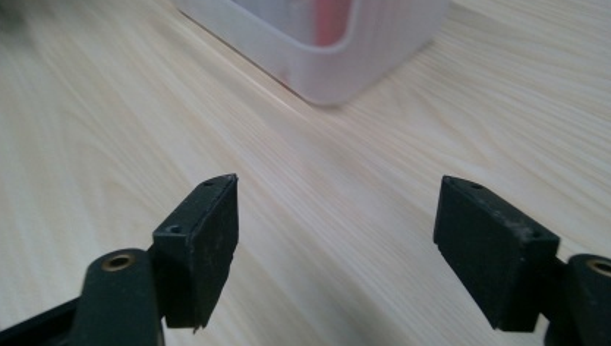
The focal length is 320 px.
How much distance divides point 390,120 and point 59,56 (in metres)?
0.274

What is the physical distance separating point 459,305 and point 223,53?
0.766 feet

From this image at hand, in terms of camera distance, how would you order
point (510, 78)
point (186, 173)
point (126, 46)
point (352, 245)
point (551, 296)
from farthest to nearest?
point (126, 46)
point (510, 78)
point (186, 173)
point (352, 245)
point (551, 296)

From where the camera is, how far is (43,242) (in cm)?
16.8

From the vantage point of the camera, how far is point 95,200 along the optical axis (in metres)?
0.182

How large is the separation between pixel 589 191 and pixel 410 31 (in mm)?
140

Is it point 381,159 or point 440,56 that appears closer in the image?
point 381,159

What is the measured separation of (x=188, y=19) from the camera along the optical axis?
284mm

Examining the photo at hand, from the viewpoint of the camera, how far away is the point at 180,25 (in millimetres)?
280

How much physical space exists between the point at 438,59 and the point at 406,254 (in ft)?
0.519

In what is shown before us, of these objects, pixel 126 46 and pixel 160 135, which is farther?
pixel 126 46

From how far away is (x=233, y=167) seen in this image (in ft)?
0.621

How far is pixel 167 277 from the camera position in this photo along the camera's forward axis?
0.067m

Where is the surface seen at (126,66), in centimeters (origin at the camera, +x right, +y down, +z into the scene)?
(-14.2, -8.4, 25.1)

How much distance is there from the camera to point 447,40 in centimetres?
25.2

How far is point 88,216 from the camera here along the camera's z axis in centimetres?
17.6

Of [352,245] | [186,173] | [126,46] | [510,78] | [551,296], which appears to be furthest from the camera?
[126,46]

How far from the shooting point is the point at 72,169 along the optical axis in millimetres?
195

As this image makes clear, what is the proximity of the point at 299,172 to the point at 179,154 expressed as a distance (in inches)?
2.99

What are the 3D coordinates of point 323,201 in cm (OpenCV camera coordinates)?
(1.0, 1.6, 17.5)

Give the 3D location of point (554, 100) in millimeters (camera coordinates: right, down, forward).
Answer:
(166, -48, 210)

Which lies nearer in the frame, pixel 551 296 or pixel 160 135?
pixel 551 296

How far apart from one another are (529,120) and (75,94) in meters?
0.317
